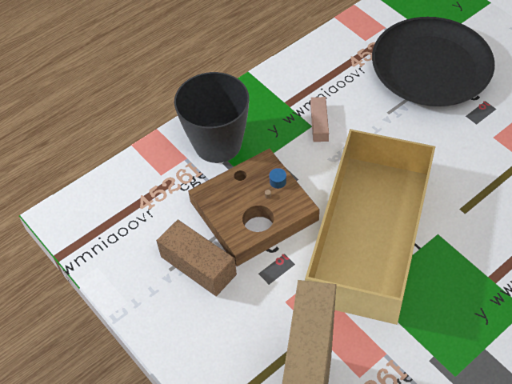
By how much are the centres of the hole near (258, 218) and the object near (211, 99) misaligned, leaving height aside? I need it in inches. around 4.7 inches
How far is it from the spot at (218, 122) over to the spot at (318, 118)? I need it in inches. around 4.3 inches
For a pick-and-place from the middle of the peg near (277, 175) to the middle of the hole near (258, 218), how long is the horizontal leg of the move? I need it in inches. around 1.9 inches
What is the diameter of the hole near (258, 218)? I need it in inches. around 1.2 inches
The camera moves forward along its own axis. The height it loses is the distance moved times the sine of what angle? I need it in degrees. around 55 degrees
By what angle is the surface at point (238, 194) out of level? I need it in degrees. around 0 degrees
